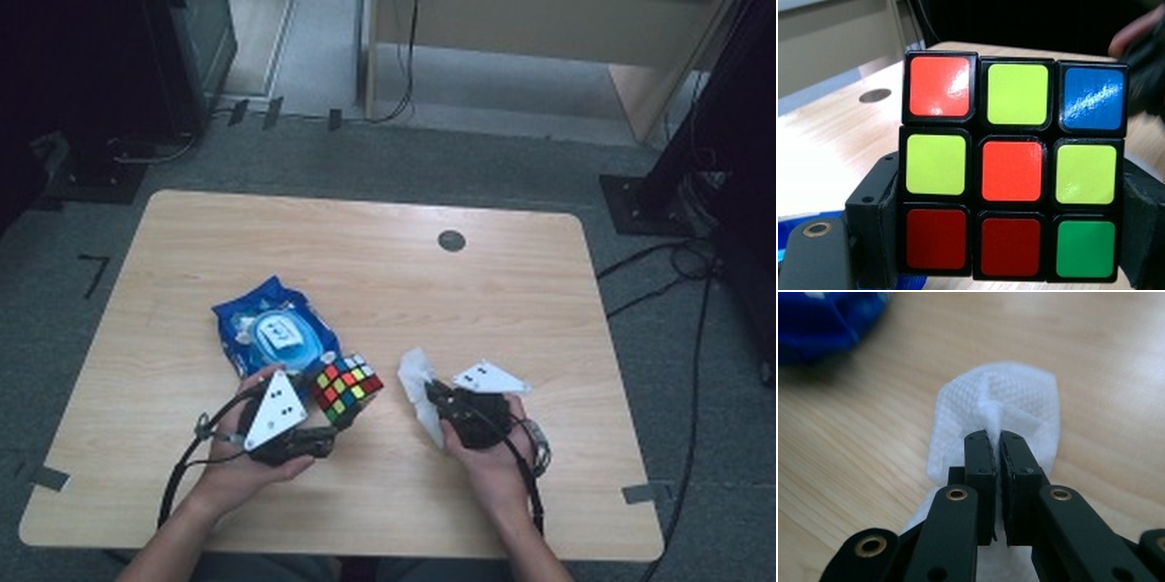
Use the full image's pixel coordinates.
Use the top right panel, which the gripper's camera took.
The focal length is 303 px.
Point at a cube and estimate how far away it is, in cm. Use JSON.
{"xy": [1012, 170], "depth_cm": 7.9}
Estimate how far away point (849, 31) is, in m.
1.56
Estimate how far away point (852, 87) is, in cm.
49.1
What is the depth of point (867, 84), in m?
0.49
